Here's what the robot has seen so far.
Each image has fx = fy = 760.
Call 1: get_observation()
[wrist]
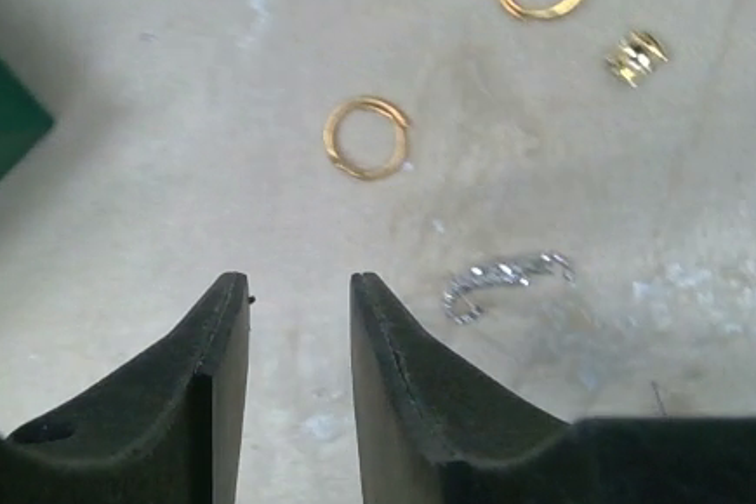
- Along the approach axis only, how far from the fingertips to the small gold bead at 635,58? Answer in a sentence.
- Looking down the gripper's axis, the fingertips are behind the small gold bead at 635,58 by 6.6 centimetres.
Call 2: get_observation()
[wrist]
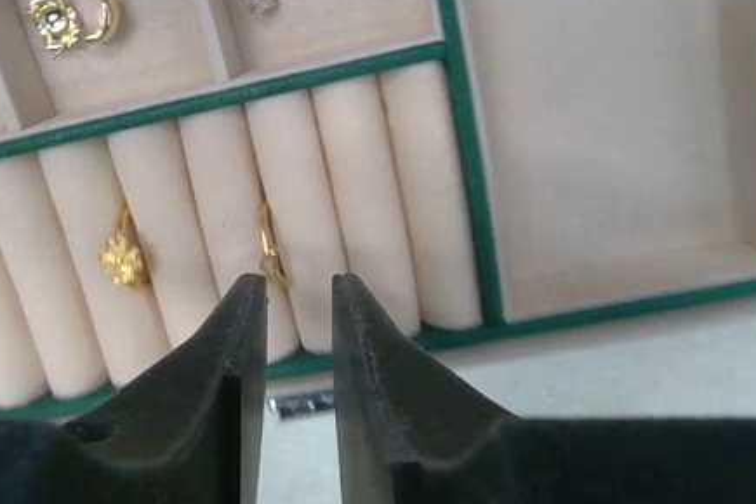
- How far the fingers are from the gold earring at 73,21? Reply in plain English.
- Distance from the fingertips to the gold earring at 73,21: 8.2 centimetres.
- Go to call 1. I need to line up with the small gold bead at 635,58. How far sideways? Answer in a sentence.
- The lateral shift required before the jaws line up with the small gold bead at 635,58 is 8.4 centimetres right.
